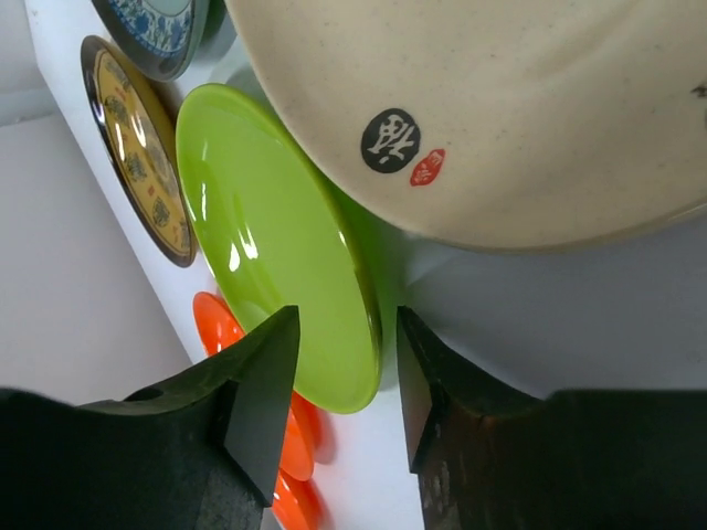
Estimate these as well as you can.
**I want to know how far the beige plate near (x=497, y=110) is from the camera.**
Roughly 91 mm from the viewpoint.

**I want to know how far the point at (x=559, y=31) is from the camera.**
Roughly 76 mm from the viewpoint.

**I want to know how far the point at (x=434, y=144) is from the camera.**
Roughly 102 mm from the viewpoint.

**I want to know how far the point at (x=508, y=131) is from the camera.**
Roughly 90 mm from the viewpoint.

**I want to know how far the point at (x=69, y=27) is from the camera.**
Roughly 351 mm from the viewpoint.

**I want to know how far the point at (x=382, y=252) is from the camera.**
Roughly 148 mm from the viewpoint.

